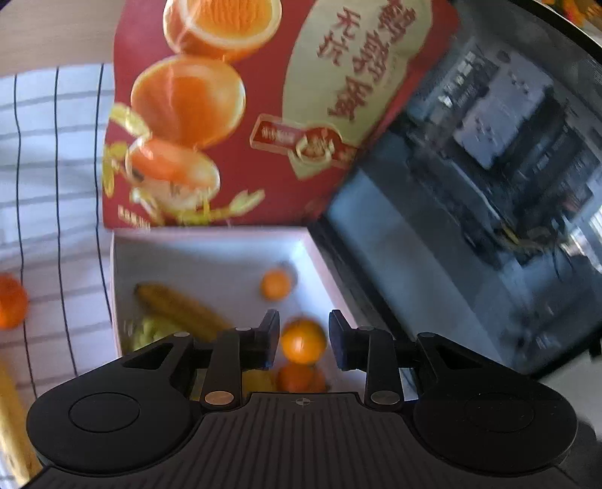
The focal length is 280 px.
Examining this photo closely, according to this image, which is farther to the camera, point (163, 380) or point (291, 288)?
point (291, 288)

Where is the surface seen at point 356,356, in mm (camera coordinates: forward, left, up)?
(99, -21, -41)

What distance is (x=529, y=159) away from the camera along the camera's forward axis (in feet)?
0.654

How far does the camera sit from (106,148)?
7.39 inches

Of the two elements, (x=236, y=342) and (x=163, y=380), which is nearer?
(x=163, y=380)

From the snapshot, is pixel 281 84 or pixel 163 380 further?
pixel 281 84

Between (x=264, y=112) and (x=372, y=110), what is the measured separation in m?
0.102

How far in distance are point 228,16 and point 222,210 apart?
0.542ft

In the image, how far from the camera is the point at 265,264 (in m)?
0.312

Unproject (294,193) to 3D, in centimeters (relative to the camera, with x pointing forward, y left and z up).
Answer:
(27.0, 0.7, 5.2)

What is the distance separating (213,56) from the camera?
0.488 ft

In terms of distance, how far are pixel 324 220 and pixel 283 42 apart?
0.257 m

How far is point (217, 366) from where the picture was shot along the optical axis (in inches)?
2.89

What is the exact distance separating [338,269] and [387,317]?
0.324ft

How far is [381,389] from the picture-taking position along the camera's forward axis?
0.210 ft

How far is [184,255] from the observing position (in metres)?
0.247

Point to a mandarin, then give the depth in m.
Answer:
[303,340], 0.228 m

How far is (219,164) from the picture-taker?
0.213 m
